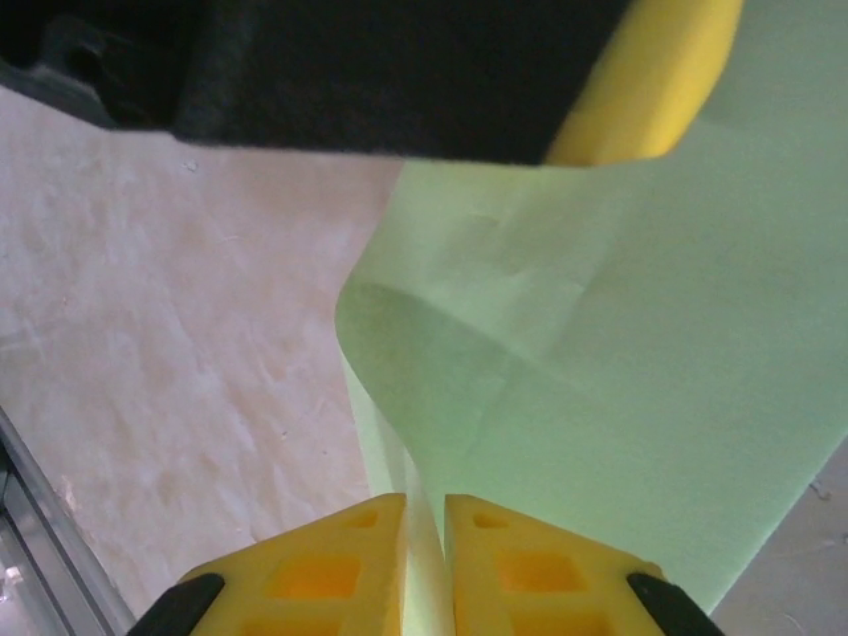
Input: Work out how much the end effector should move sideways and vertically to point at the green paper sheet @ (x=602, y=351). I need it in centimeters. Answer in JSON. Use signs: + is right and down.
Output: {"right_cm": 3.5, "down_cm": -2.3}
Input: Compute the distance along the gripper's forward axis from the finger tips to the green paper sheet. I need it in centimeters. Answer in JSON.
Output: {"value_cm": 2.1}
